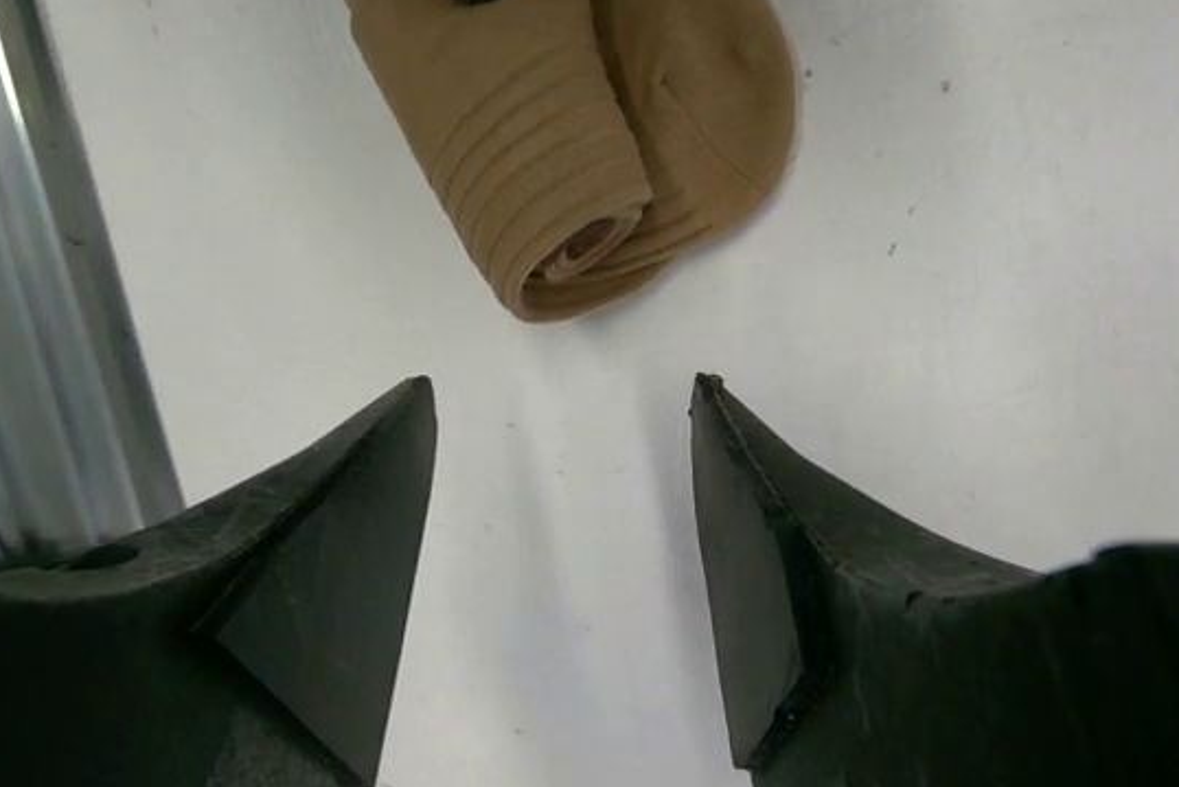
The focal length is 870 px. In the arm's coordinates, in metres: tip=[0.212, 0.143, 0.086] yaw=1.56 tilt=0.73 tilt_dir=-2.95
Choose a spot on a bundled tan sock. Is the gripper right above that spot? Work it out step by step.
Bundled tan sock: pixel (599, 121)
Spot straight below the gripper: (628, 316)
Gap right in the image: about -0.001 m
Gap up in the image: about 0.048 m
Image right, in the arm's axes = (cos(yaw), sin(yaw)) = (cos(1.56), sin(1.56)) = (0.011, 1.000)
Image up, in the arm's axes = (-sin(yaw), cos(yaw)) = (-1.000, 0.011)
Move = gap right * image right + gap up * image up = -0.001 * (0.011, 1.000) + 0.048 * (-1.000, 0.011) = (-0.048, 0.000) m
Target = tip + move = (0.212, 0.143) + (-0.048, 0.000) = (0.164, 0.143) m
Distance to move = sqrt((-0.048)^2 + 0.000^2) = 0.048 m
Lined up (within 0.02 m)? 0.048 >= 0.02, so no
